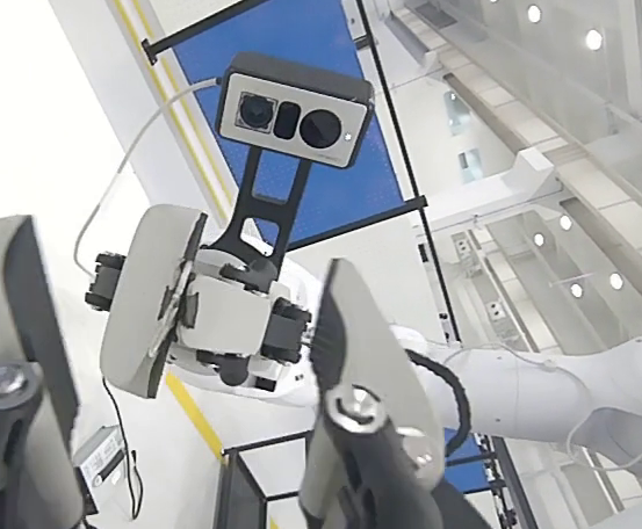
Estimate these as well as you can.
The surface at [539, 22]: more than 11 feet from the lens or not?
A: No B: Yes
B
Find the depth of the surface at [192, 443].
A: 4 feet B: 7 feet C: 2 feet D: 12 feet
B
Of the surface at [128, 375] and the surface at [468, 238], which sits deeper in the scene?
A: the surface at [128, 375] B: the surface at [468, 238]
B
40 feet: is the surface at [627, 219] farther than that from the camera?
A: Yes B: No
B
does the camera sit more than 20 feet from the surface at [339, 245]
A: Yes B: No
B
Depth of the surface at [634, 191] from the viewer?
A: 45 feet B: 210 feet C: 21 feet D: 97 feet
C
